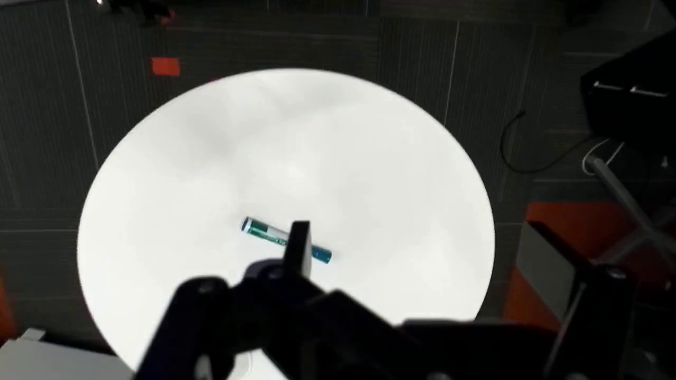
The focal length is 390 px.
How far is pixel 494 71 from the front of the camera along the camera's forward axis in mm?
1279

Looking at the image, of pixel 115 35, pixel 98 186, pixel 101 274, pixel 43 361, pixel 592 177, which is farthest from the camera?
pixel 592 177

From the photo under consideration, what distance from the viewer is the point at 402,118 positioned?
0.511m

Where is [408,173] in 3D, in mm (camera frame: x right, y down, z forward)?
(94, -25, 541)

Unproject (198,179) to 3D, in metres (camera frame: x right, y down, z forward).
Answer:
(-0.184, -0.016, 0.501)

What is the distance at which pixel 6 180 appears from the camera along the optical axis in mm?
1142

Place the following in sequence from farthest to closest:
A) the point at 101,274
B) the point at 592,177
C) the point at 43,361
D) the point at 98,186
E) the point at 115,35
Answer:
the point at 592,177 → the point at 43,361 → the point at 115,35 → the point at 101,274 → the point at 98,186

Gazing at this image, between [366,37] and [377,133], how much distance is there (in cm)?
78.3

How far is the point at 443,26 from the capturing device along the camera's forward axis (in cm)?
120.9

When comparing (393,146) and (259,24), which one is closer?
(393,146)

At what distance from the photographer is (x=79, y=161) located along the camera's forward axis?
1.165 metres

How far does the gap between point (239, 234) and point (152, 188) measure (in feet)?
0.412

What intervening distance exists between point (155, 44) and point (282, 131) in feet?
2.744

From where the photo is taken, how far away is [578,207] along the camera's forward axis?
150.6 cm

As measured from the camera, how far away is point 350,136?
51.1 cm

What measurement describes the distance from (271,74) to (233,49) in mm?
768

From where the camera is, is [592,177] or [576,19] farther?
[592,177]

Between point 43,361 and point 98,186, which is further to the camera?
point 43,361

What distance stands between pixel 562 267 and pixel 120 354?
64.6cm

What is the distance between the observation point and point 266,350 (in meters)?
0.116

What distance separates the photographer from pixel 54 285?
1265mm

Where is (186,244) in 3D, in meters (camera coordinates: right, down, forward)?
(-0.212, 0.073, 0.531)

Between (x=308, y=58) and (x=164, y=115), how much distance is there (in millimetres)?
793
